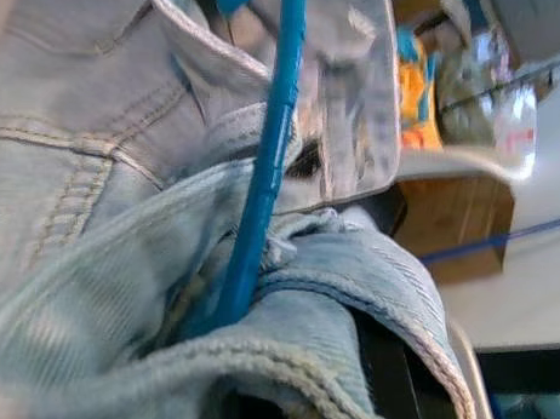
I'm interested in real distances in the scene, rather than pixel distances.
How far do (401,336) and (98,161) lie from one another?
3.13 inches

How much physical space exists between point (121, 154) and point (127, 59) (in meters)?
0.029

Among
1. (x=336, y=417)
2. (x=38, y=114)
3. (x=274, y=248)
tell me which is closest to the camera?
(x=336, y=417)

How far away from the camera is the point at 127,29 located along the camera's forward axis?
12.8 centimetres

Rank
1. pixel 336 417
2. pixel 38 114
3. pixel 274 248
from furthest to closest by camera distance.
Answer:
pixel 38 114, pixel 274 248, pixel 336 417

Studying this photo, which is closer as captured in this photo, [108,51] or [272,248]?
[272,248]

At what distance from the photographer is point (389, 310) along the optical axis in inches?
2.77

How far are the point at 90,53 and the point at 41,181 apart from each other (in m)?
0.042

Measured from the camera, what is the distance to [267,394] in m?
0.058

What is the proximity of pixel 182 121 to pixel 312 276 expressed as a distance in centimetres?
6.0

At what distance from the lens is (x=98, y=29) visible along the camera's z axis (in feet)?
0.436

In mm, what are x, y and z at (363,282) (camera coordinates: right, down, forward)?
(13, 11, 74)

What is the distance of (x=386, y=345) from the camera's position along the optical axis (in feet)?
0.223

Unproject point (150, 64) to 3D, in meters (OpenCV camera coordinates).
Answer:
(-0.033, -0.037, 0.124)

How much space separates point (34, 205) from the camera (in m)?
0.106

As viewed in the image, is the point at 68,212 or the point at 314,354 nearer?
the point at 314,354

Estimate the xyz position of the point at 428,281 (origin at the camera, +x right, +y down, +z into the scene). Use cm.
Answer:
(2.6, 1.3, 8.6)

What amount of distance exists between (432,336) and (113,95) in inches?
3.77

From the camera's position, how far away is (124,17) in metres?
0.129

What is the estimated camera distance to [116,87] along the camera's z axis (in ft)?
0.407

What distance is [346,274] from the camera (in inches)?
2.94

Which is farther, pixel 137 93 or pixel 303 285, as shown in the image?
pixel 137 93
